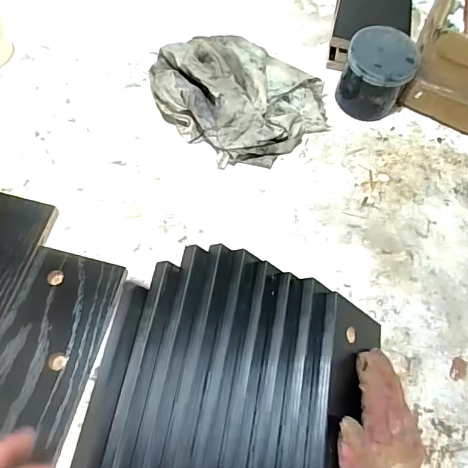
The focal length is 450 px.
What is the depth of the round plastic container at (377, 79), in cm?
55.0
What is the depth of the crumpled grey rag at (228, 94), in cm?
54.3
